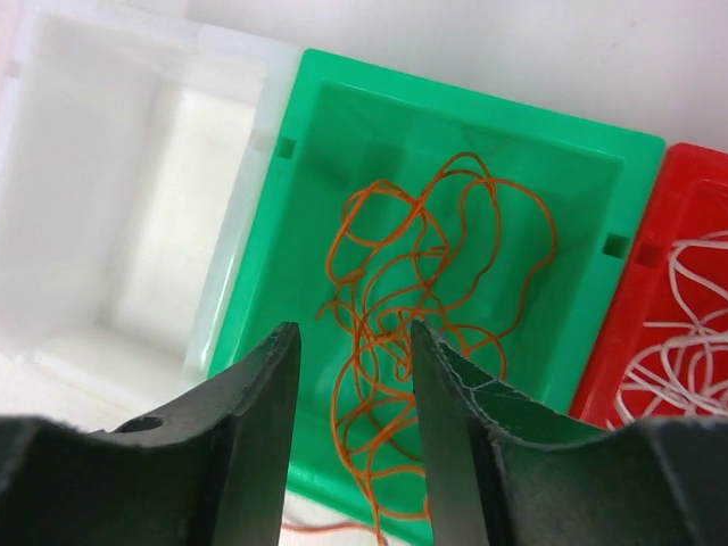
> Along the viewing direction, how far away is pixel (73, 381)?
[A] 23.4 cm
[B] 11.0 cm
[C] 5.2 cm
[A]
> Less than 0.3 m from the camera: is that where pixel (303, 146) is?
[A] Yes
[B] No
[A]
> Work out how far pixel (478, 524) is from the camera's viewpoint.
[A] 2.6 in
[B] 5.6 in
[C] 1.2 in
[A]
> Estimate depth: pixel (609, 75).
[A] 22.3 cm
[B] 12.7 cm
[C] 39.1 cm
[A]
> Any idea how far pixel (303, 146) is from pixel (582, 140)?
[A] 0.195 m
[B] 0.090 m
[B]
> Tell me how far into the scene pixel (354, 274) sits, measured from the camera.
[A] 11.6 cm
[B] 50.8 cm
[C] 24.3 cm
[C]
